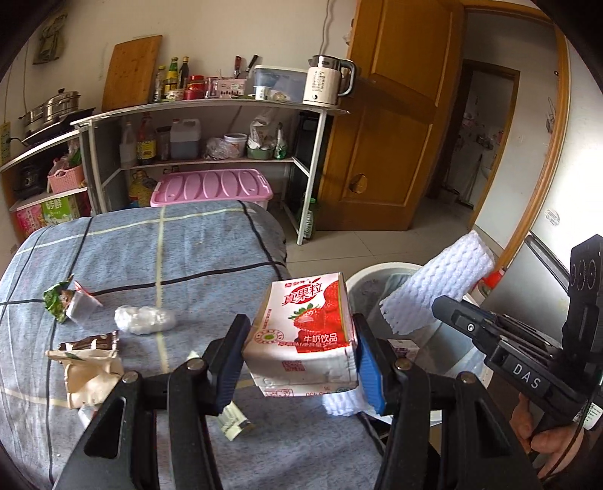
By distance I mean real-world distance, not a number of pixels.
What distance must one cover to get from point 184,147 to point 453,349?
128.3 cm

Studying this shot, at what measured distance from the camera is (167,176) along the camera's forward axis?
99.5cm

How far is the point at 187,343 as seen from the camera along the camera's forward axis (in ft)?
0.669

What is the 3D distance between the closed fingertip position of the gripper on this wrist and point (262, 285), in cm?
16.0

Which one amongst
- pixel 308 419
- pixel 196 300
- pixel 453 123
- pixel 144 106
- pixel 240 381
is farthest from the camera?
pixel 453 123

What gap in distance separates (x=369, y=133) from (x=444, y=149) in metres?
1.902

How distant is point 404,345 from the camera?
33.8cm

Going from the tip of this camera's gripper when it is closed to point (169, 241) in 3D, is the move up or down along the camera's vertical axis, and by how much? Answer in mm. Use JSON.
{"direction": "up", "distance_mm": 63}

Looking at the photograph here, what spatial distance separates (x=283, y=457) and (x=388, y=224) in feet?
5.107

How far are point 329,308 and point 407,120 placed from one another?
137.0cm

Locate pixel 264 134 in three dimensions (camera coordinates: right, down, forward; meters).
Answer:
(-0.171, -0.634, 1.054)

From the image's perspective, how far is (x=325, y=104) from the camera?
0.771 metres

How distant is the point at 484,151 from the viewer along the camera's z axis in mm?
2384

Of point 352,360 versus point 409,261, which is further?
point 409,261

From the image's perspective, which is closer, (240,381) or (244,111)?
(240,381)

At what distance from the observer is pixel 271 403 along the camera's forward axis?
176 millimetres

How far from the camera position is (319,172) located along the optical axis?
47.37 inches

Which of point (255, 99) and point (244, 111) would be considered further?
point (244, 111)

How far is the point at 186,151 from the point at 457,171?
321.9cm

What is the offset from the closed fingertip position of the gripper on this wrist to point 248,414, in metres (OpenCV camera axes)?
(-0.042, 0.098, 0.033)

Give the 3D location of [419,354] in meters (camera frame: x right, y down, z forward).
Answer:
(0.224, 0.176, 0.362)

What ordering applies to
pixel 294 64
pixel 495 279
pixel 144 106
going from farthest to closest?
pixel 294 64
pixel 495 279
pixel 144 106

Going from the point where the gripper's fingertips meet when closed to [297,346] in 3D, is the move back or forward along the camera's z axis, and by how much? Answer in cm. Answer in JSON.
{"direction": "back", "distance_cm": 3.6}

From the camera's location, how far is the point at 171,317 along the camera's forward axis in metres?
0.205

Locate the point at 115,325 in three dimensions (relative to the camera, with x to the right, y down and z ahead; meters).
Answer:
(-0.207, 0.075, 0.196)

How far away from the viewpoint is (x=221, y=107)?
102.6 centimetres

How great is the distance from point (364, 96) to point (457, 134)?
218.3 centimetres
